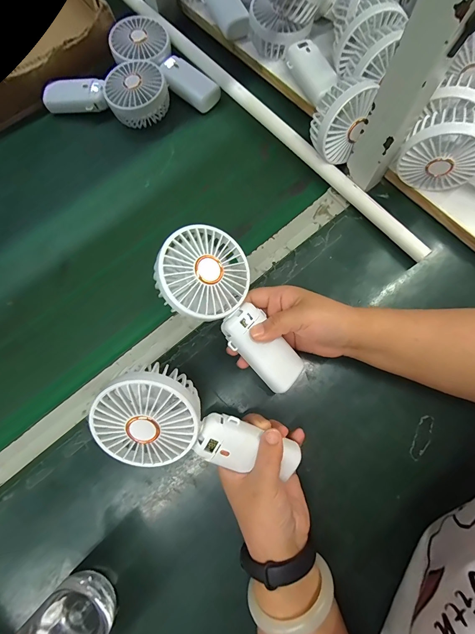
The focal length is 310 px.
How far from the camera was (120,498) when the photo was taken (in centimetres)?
32.8

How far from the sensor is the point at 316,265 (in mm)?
390

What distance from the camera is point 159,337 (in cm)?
37.7

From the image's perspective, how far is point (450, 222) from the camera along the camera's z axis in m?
0.387

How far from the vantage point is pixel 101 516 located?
322 millimetres

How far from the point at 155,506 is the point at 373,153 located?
45.2 cm

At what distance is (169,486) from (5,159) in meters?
0.518

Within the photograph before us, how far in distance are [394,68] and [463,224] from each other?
0.203 metres

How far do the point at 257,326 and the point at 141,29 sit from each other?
1.594 feet

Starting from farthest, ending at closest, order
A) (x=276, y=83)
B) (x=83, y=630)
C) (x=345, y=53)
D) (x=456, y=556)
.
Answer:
(x=276, y=83)
(x=345, y=53)
(x=83, y=630)
(x=456, y=556)

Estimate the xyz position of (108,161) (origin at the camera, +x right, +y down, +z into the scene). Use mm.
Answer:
(-193, -231, 462)

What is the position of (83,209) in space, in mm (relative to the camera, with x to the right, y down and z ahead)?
(-219, -154, 442)

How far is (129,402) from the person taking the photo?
0.814ft

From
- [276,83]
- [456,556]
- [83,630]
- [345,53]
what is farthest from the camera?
[276,83]

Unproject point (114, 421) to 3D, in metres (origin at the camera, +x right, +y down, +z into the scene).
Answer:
(-0.100, 0.085, 0.252)

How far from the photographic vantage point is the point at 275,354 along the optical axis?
0.311 m

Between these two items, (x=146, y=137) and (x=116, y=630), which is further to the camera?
(x=146, y=137)

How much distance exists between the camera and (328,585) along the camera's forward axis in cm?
27.2

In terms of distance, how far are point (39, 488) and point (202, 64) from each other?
0.592 meters

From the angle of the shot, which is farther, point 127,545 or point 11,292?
point 11,292

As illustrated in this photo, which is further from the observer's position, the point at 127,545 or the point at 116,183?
the point at 116,183

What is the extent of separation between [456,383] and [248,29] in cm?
52.9

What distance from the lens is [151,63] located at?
44.1cm
